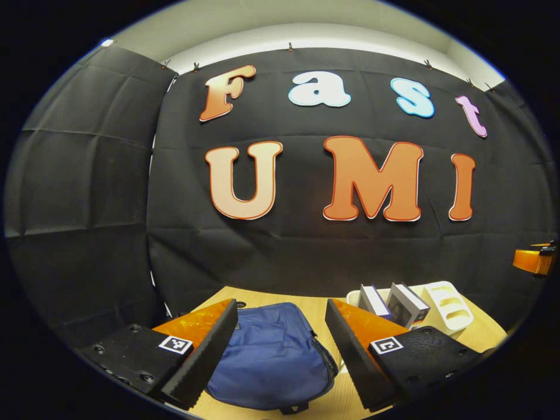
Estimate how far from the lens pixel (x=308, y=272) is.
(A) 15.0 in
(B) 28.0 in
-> (B)
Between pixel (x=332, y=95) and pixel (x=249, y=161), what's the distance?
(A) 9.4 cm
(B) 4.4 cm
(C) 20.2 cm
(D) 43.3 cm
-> (D)
